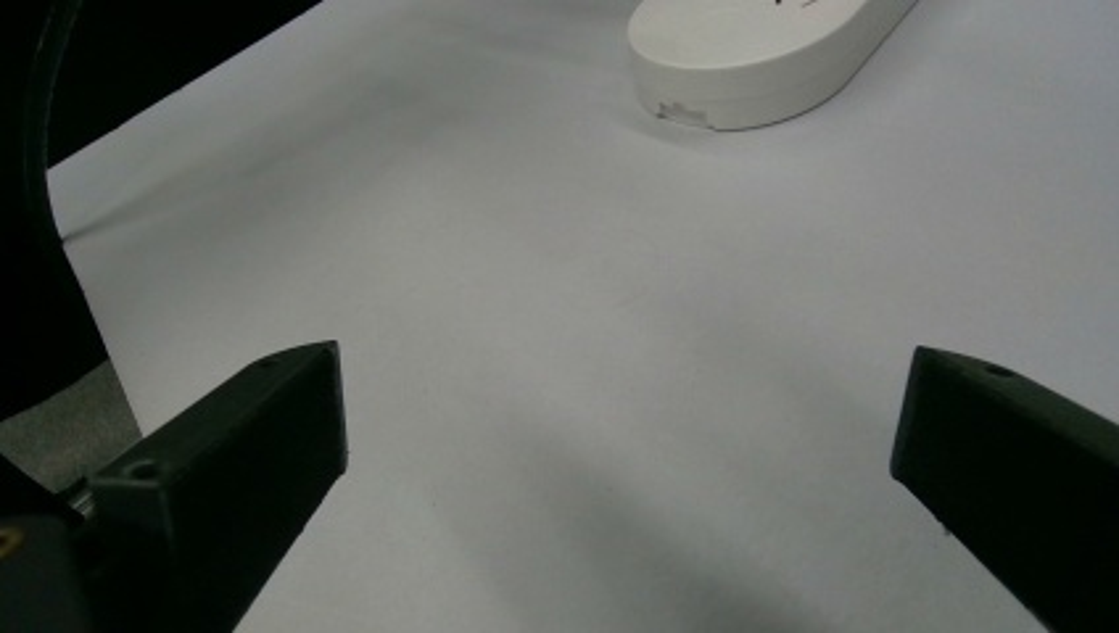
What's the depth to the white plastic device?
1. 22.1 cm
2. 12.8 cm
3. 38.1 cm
1.
